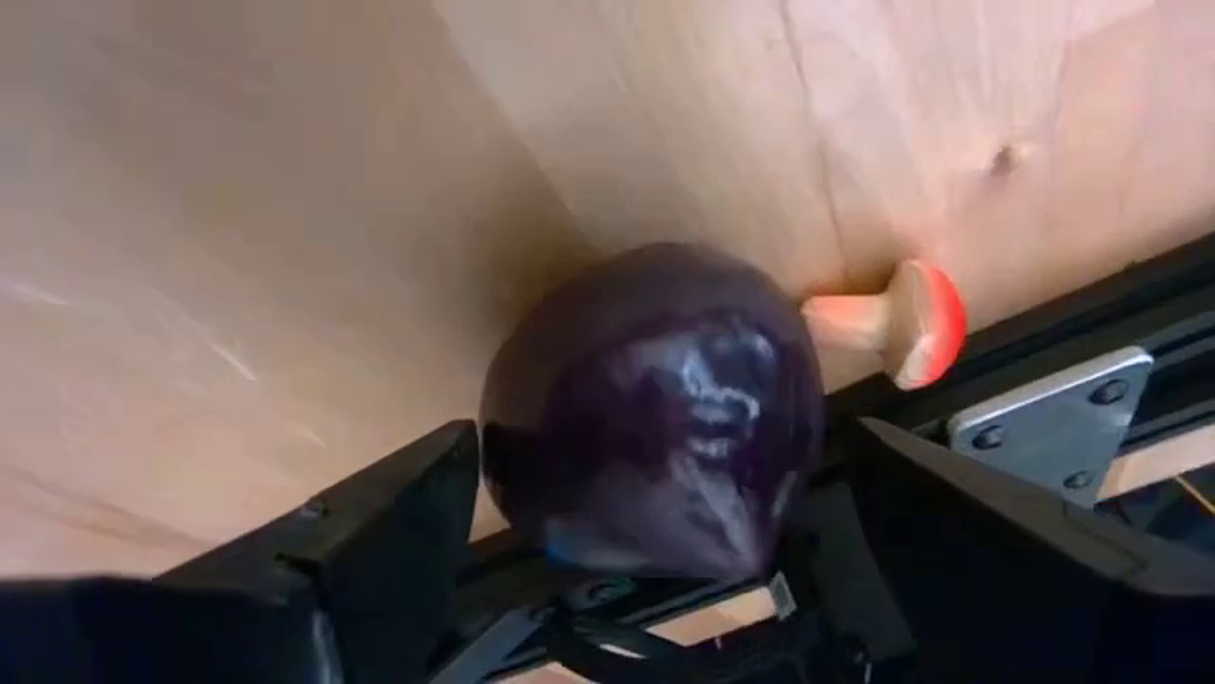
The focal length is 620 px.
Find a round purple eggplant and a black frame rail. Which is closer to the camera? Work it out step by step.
Round purple eggplant: pixel (654, 411), depth ≈ 9.7 cm
Black frame rail: pixel (1035, 337), depth ≈ 16.8 cm
Depths: 9.7 < 16.8
Answer: round purple eggplant
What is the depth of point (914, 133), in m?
0.122
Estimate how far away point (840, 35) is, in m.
0.104
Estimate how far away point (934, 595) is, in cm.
8.6
